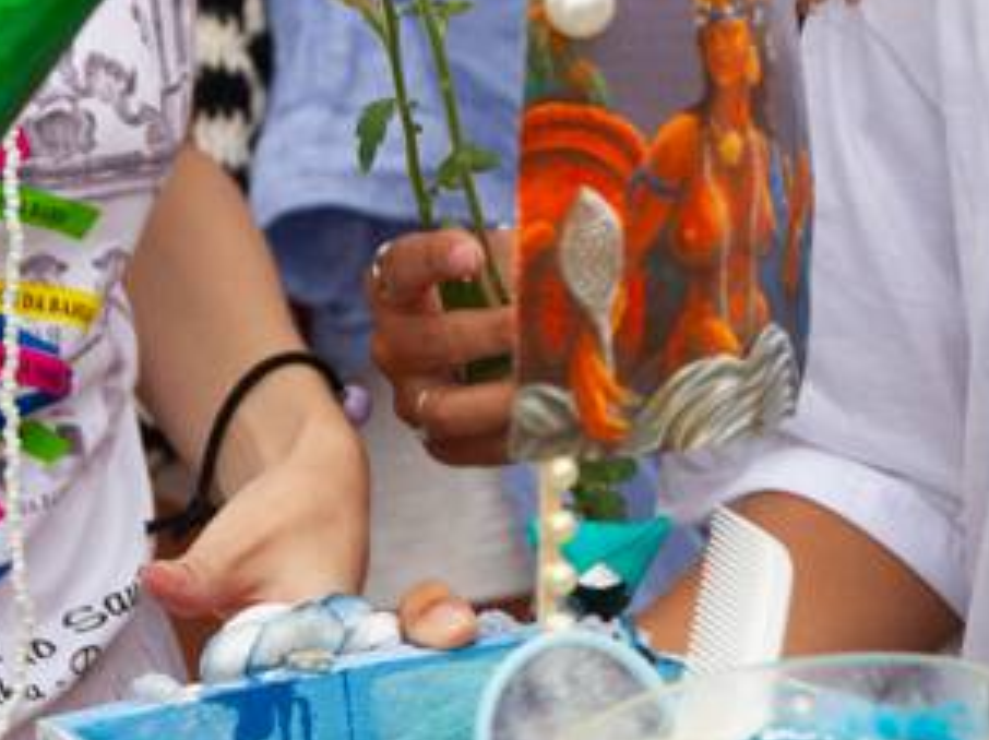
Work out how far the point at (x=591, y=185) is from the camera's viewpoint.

1.11 meters

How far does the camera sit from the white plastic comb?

1.16 meters

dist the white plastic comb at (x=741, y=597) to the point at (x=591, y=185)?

0.14 meters

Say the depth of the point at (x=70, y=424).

1.39 meters

